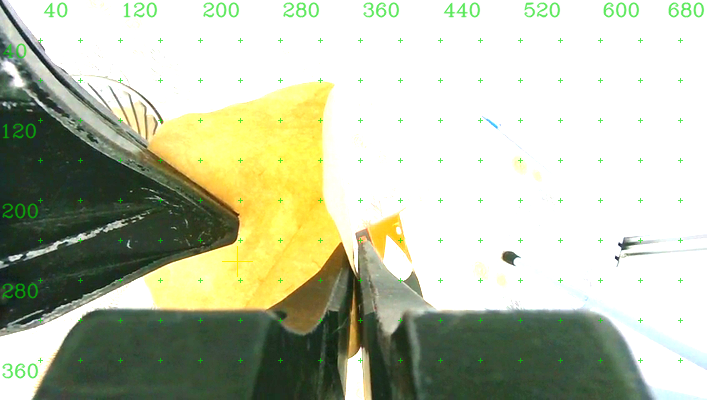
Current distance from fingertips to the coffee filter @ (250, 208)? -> Approximately 4.6 cm
